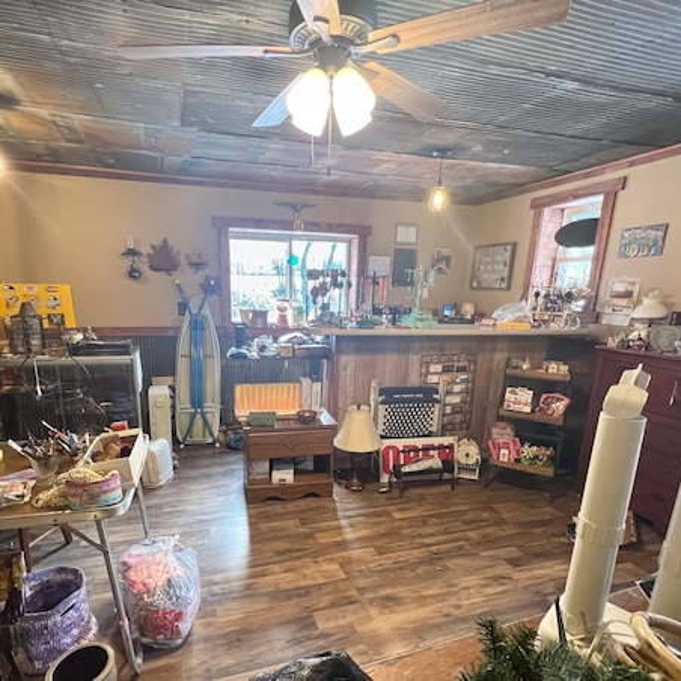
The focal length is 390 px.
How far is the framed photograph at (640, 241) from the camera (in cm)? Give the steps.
Endpoints: (618, 242), (666, 239)
Actual size ≈ 34.9 cm
Size in pixels = √((666 - 618)² + (242 - 239)²) = 48 px
Distance = focal length · actual size / size in pixels = 390 · 34.9 / 48 = 283.6 cm
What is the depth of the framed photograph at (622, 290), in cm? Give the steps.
Endpoints: (608, 288), (639, 288)
Actual size ≈ 23.8 cm
Size in pixels = 639 - 608 = 31 px
Distance = focal length · actual size / size in pixels = 390 · 23.8 / 31 = 299.4 cm
